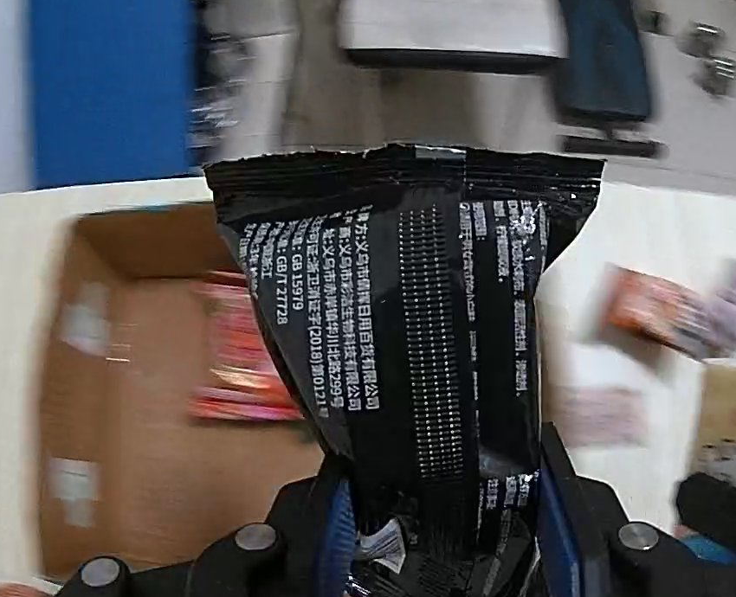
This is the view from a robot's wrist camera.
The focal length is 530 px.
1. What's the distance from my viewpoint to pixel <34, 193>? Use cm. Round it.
48 centimeters, roughly.
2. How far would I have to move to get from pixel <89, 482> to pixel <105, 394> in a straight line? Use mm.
Around 72 millimeters.
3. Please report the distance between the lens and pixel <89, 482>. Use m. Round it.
Depth: 0.35 meters.
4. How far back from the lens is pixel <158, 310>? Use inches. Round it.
Around 17 inches.
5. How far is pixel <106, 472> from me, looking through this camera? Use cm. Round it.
37 centimeters or so.
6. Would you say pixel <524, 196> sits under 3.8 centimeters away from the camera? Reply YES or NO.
NO
